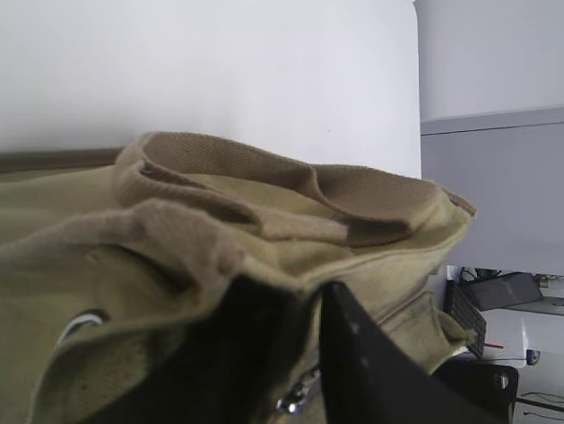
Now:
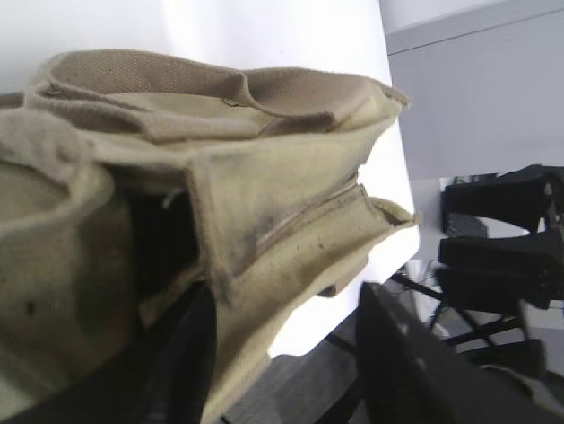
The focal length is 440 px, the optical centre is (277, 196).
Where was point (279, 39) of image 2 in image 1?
[326, 117]
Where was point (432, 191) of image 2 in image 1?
[439, 276]
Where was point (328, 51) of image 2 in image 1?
[368, 133]
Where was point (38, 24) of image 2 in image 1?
[113, 78]
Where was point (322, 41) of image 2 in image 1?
[363, 123]
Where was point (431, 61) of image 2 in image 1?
[452, 150]
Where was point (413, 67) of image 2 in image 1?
[434, 153]
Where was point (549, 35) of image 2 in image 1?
out of view
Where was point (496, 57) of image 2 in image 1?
[517, 157]
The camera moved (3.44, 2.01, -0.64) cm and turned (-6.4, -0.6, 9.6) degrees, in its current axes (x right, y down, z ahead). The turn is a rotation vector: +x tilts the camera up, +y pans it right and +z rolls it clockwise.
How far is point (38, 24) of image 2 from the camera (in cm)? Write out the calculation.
Same point in image 1: (113, 78)
Lens distortion: small
With the camera's turn undone = (113, 78) rotated by (6.4, 0.6, -9.6) degrees = (91, 54)
Shift in x = 91 − 38 = 53 px
Pixels from centre = 91 − 277 = -186 px
Depth = (focal length × move right − pixels from centre × move ahead) ÷ shift = (440 × 3.44 − (-186) × (-0.64)) ÷ 53 = (1513.6 − 119.04) ÷ 53 = 1394.56 ÷ 53 = 26.3 cm
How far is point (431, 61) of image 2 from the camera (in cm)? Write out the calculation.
Same point in image 1: (452, 150)
Lens distortion: small
With the camera's turn undone = (452, 150) rotated by (6.4, 0.6, -9.6) degrees = (447, 69)
Shift in x = 447 − 431 = 16 px
Pixels from centre = 447 − 277 = 170 px
Depth = (focal length × move right − pixels from centre × move ahead) ÷ shift = (440 × 3.44 − 170 × (-0.64)) ÷ 16 = (1513.6 − (-108.8)) ÷ 16 = 1622.4 ÷ 16 = 101.4 cm
